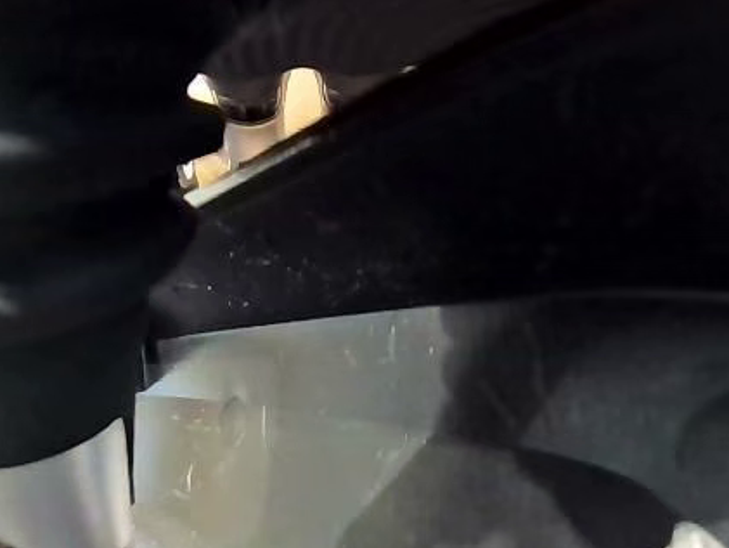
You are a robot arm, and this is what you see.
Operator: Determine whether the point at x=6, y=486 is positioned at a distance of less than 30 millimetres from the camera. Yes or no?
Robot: no
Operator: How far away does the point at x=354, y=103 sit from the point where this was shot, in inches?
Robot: Maybe 2.7 inches.
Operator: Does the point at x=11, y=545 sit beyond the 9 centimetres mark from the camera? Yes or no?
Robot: no
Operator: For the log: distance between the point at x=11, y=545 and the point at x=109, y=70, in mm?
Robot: Approximately 55 millimetres.
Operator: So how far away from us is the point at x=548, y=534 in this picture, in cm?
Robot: It's roughly 7.4 centimetres from the lens.
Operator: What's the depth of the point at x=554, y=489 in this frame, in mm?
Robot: About 76 millimetres from the camera.
